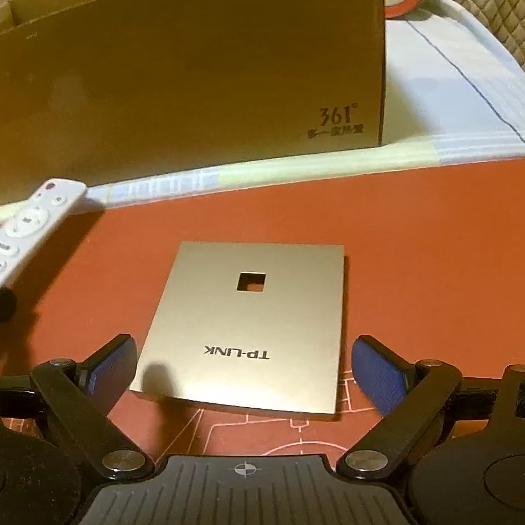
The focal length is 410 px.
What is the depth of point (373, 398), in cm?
11.2
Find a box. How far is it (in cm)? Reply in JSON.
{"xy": [163, 80], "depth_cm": 21.9}
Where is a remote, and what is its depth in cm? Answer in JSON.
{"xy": [19, 240], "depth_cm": 21.4}
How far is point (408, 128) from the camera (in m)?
0.273
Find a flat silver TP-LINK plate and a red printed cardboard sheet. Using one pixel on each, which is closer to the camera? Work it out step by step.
Flat silver TP-LINK plate: pixel (245, 330), depth ≈ 17.5 cm
Red printed cardboard sheet: pixel (467, 247), depth ≈ 19.6 cm
Compare the depths: 17.5 < 19.6
Closer to the camera: flat silver TP-LINK plate
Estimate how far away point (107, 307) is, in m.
0.205
